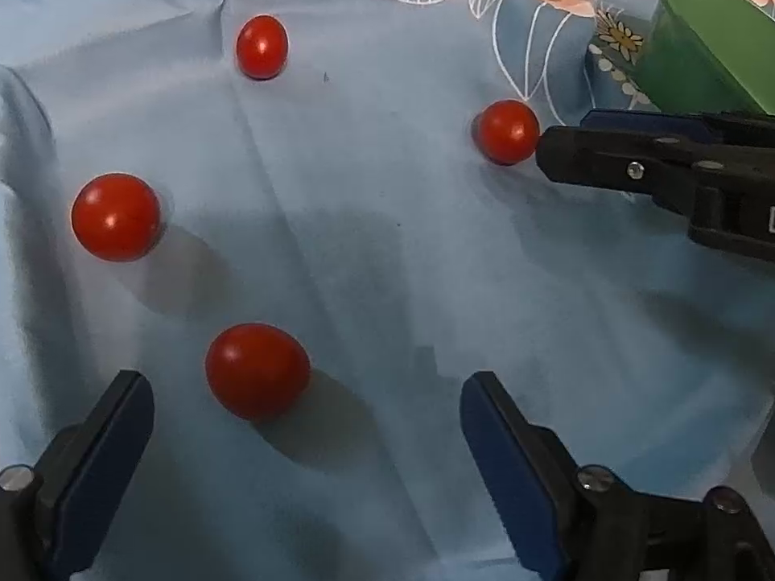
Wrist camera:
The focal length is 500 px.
Could you tell me whether the red tomato at 257,368 would fit into a gap 0.05 m wide?
=> Yep
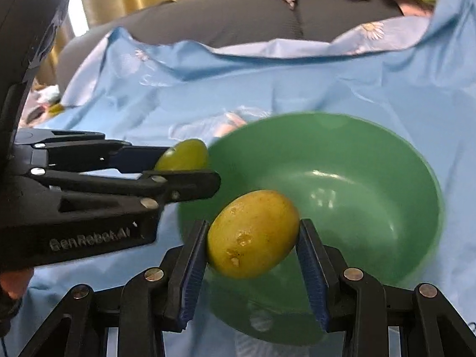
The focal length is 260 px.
Could you tell me whether the yellow-green fruit at 253,233 would fit into a gap 0.06 m wide?
=> Yep
